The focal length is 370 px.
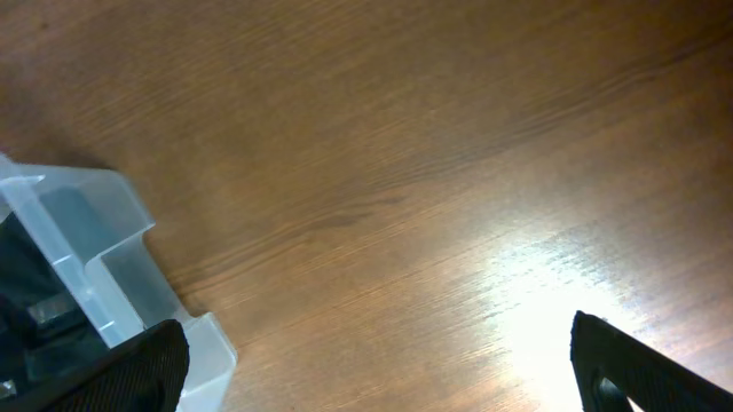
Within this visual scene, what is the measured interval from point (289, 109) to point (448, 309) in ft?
0.846

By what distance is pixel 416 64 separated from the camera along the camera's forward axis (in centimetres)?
35.0

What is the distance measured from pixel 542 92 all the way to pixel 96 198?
41.0cm

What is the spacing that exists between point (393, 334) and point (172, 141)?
0.294 m

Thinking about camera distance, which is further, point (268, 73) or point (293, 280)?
point (293, 280)

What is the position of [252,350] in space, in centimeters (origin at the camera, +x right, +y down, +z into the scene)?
(-11.6, 15.4, 38.9)

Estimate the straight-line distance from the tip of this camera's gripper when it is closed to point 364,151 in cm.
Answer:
28.0

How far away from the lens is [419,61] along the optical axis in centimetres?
35.0

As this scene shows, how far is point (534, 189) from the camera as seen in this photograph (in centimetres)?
37.0

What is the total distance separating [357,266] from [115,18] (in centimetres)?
32.6

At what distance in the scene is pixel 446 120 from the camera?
35.8 centimetres

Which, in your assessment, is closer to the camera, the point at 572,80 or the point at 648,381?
the point at 648,381

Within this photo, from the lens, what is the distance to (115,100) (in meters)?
0.350

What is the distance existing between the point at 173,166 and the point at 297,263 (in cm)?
15.4

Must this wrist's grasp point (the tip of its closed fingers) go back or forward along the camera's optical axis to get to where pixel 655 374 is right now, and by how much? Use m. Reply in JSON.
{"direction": "back", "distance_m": 0.029}

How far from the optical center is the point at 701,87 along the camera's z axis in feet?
1.175

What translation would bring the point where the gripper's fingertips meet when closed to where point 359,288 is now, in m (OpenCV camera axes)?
(-0.004, 0.052, 0.286)

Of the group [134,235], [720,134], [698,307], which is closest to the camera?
[134,235]

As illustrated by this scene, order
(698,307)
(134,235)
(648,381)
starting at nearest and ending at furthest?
(648,381), (134,235), (698,307)

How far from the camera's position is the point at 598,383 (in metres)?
0.082

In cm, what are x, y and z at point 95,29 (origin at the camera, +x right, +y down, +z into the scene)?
(-24.8, -16.3, 34.1)

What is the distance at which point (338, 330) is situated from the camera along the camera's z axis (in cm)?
38.7

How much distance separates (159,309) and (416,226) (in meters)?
0.253

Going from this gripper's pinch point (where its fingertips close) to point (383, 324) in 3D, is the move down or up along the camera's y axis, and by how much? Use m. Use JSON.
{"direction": "down", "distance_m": 0.090}

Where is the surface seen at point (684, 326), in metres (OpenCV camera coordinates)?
(0.344, 0.131, 0.394)

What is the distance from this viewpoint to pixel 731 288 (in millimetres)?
389
